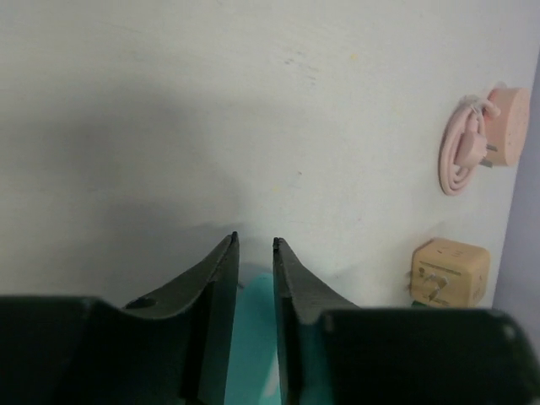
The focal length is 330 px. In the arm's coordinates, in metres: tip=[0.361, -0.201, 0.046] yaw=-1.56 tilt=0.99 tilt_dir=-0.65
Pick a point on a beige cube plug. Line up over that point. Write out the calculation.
Beige cube plug: at (449, 276)
Where the gripper would land: (233, 236)
Gap right in the picture ≈ 0.238 m
Gap up in the picture ≈ -0.076 m
Picture right, in the arm's axes = (cos(yaw), sin(yaw)) = (cos(-1.56), sin(-1.56)) = (0.011, -1.000)
Picture up, in the arm's axes = (-sin(yaw), cos(yaw)) = (1.000, 0.011)
Move = gap right · picture right + gap up · picture up = 0.238 · (0.011, -1.000) + (-0.076) · (1.000, 0.011) = (-0.073, -0.239) m
New position = tip + move = (0.361, -0.201) + (-0.073, -0.239) = (0.288, -0.440) m
Length of the move = √((-0.073)² + (-0.239)²) = 0.250 m
Lined up before the move (within 0.02 m)? 0.250 ≥ 0.02, so no
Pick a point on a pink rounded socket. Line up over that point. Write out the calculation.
Pink rounded socket: at (507, 128)
Where the gripper would land: (233, 236)
Gap right in the picture ≈ 0.388 m
Gap up in the picture ≈ 0.071 m
Picture right, in the arm's axes = (cos(yaw), sin(yaw)) = (cos(-1.56), sin(-1.56)) = (0.011, -1.000)
Picture up, in the arm's axes = (-sin(yaw), cos(yaw)) = (1.000, 0.011)
Move = gap right · picture right + gap up · picture up = 0.388 · (0.011, -1.000) + 0.071 · (1.000, 0.011) = (0.075, -0.387) m
New position = tip + move = (0.361, -0.201) + (0.075, -0.387) = (0.436, -0.588) m
Length of the move = √(0.075² + (-0.387)²) = 0.394 m
Lined up before the move (within 0.02 m)? 0.394 ≥ 0.02, so no
